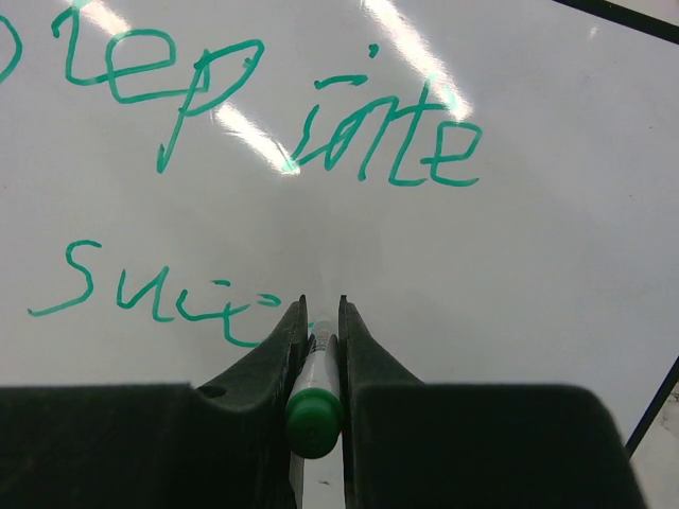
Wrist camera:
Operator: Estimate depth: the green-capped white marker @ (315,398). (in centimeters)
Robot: 7.9cm.
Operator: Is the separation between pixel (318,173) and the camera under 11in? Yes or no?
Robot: Yes.
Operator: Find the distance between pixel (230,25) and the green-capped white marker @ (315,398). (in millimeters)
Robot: 154mm.
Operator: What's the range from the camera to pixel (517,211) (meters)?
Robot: 0.189m.
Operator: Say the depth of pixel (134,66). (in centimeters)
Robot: 17.1cm.
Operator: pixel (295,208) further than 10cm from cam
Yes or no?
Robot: Yes.
